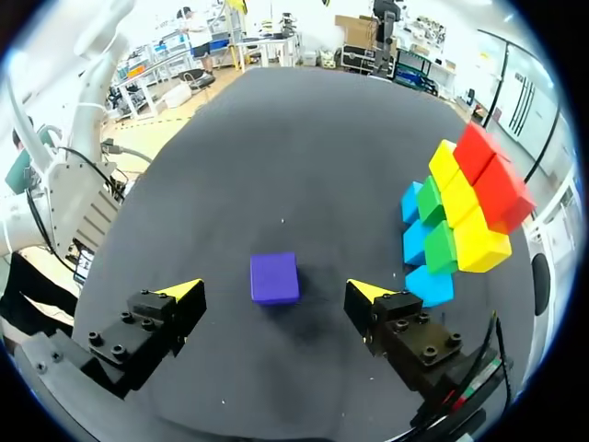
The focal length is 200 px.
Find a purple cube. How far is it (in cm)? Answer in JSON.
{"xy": [274, 277], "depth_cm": 11.4}
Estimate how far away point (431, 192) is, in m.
0.119
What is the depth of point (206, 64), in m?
2.363
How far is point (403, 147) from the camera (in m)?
0.228
